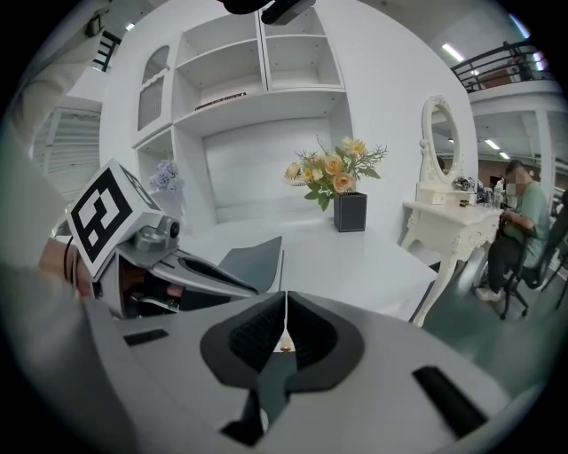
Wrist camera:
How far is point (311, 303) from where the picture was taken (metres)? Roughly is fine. Roughly 0.08 m from the viewpoint.
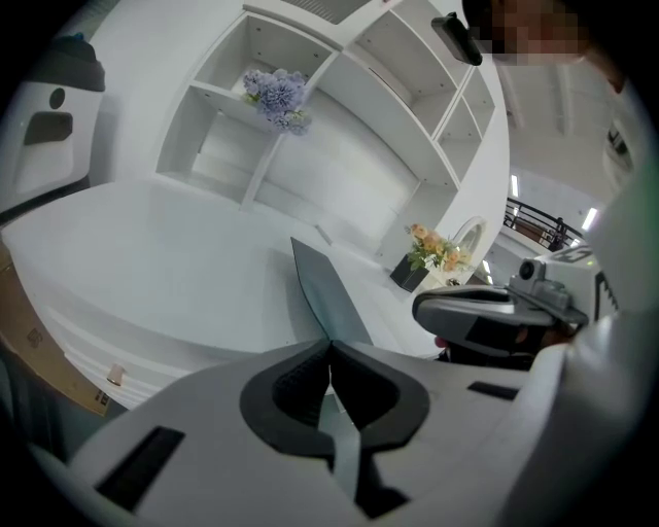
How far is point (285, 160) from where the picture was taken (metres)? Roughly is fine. Roughly 0.53 m from the viewpoint.
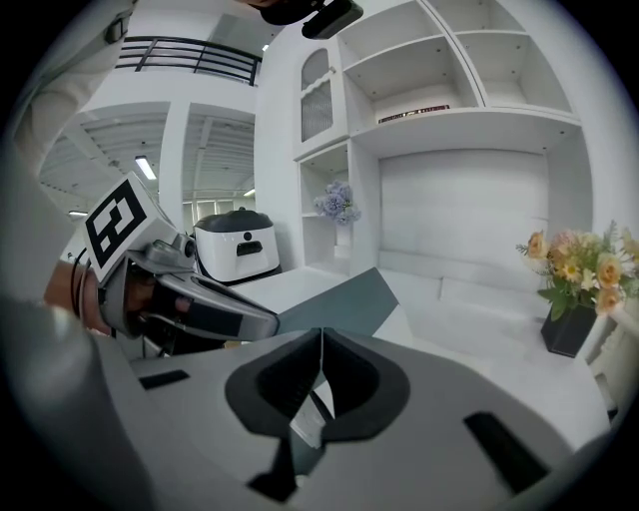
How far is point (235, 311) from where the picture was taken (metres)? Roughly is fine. Roughly 0.10 m from the viewpoint.
